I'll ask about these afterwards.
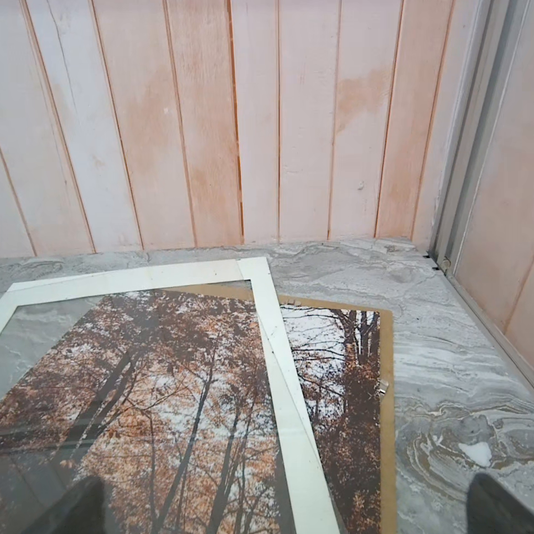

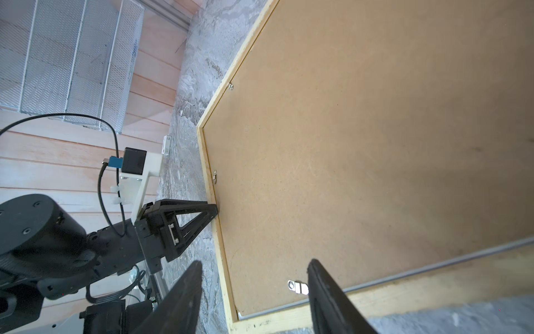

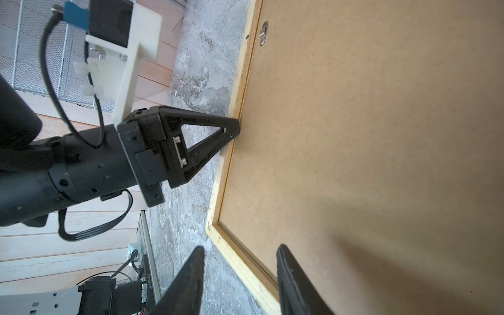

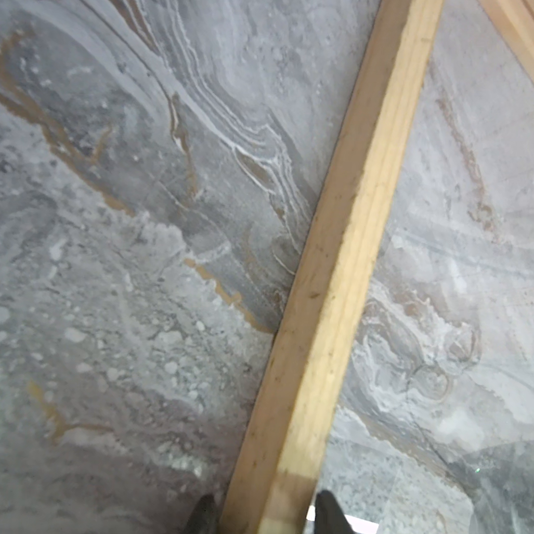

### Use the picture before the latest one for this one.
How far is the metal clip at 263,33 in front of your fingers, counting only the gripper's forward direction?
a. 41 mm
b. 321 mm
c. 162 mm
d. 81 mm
c. 162 mm

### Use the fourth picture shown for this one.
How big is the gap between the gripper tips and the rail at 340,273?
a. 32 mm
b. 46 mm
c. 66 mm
c. 66 mm

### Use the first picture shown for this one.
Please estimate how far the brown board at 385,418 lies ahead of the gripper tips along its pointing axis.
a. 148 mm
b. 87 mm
a. 148 mm

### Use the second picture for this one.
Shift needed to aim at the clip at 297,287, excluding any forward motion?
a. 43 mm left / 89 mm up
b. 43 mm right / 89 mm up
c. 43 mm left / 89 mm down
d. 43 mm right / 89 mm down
d. 43 mm right / 89 mm down

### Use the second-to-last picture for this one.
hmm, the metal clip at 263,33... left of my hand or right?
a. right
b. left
a. right

